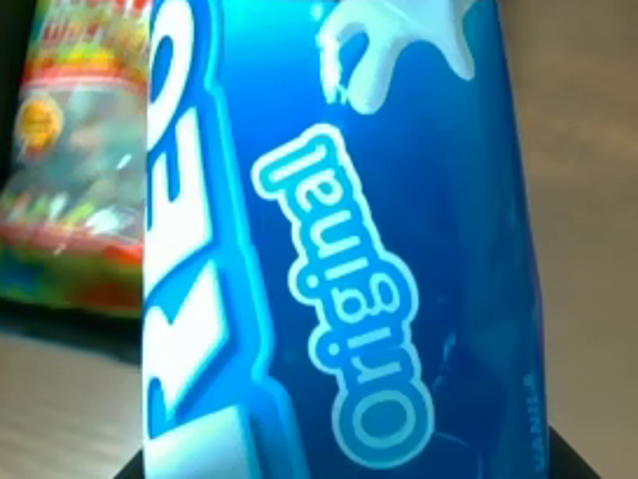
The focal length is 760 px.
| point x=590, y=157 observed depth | 29.5 cm |
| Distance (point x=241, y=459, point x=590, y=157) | 25.6 cm |
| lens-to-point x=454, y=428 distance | 7.0 cm |
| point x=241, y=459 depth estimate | 7.2 cm |
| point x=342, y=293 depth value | 7.1 cm |
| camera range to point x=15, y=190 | 31.8 cm |
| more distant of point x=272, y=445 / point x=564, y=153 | point x=564, y=153 |
